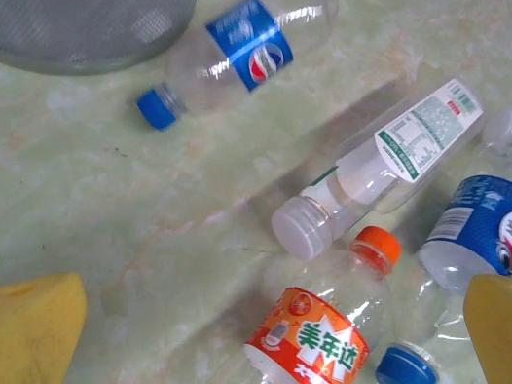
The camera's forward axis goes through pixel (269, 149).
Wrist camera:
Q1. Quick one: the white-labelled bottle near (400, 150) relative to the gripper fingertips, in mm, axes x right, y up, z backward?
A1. (90, 29, -170)

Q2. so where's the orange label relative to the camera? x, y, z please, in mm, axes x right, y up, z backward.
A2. (19, -97, -196)

